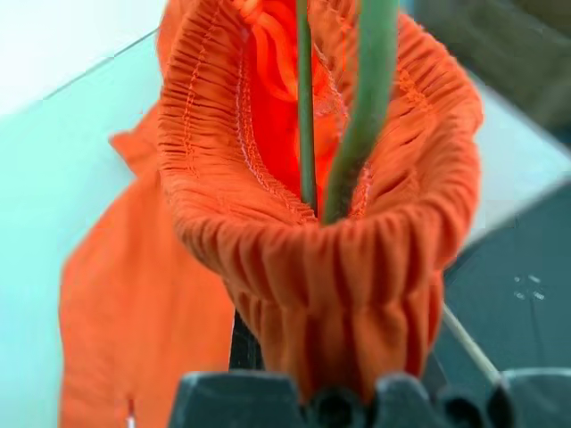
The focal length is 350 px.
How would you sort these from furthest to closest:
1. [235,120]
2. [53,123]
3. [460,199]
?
[53,123] > [235,120] > [460,199]

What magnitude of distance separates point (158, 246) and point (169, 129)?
17.9 cm

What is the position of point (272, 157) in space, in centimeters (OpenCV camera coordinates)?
(-0.4, -2.4, 15.2)

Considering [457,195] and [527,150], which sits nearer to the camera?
[457,195]

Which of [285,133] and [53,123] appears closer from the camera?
[285,133]

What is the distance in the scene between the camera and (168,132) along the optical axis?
131mm

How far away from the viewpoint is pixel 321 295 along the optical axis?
0.076m

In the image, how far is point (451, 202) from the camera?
0.081 metres

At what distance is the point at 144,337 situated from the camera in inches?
10.24

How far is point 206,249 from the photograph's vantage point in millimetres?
89

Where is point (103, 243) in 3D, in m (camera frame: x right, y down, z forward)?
(-0.154, 0.026, 0.305)

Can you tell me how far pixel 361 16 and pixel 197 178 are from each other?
7.1 centimetres

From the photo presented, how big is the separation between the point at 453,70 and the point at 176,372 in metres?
0.244

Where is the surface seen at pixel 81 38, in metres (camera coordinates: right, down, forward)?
(-0.270, -0.237, 0.470)

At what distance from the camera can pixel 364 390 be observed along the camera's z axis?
0.077 metres

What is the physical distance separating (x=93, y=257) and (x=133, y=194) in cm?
6.4

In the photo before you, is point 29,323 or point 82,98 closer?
point 29,323

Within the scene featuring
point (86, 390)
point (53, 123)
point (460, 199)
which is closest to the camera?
point (460, 199)

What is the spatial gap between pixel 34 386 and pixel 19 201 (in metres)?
0.188

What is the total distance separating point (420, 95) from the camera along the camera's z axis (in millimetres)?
105

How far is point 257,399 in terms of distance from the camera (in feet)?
0.173

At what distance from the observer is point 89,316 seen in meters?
0.277

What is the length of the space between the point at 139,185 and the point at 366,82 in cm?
27.1
